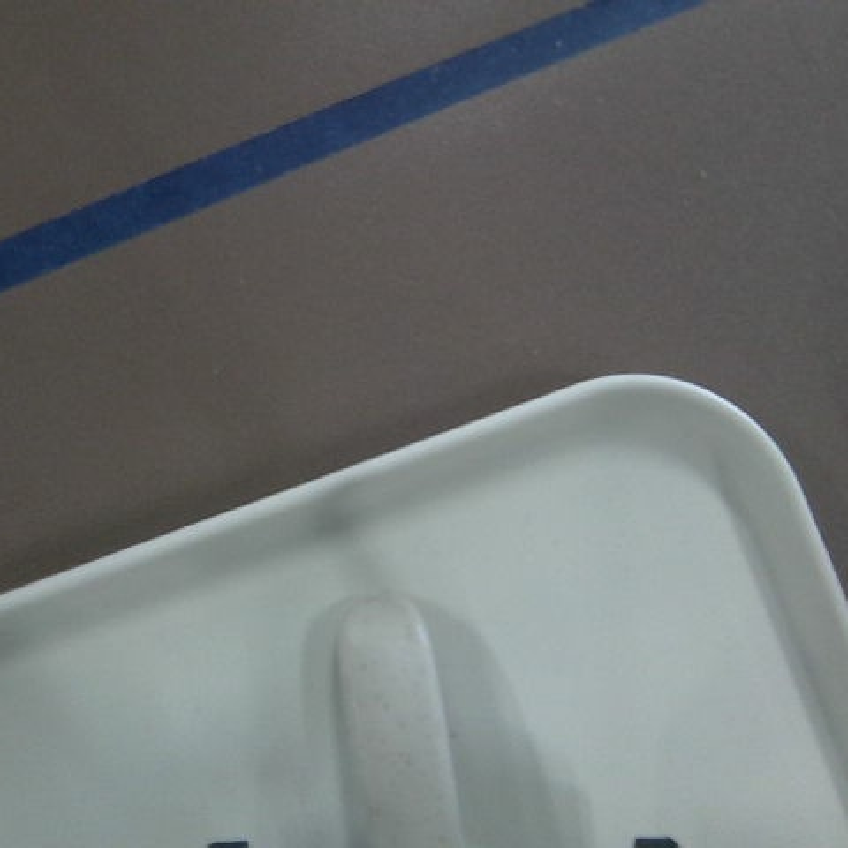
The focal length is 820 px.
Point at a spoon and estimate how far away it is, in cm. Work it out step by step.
Pixel: (391, 744)
Edge pixels: (338, 734), (445, 720)
Size in the image = √((445 − 338)² + (734 − 720)²) = 108 px
Actual size ≈ 2.1 cm
Distance = focal length × actual size / size in the image = 820 × 2.1 / 108 = 15.9 cm
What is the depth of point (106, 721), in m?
0.157
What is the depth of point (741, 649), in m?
0.166
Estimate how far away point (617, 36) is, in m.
0.178
